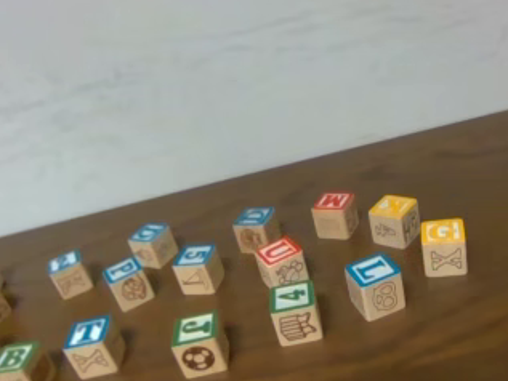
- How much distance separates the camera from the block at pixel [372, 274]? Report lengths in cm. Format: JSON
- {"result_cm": 35}
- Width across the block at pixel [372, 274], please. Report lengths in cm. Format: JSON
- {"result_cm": 4}
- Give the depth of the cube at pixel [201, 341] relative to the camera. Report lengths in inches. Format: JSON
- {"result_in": 13}
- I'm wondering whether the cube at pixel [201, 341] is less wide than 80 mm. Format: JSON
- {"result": true}
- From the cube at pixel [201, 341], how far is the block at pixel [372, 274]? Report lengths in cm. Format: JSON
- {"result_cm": 12}
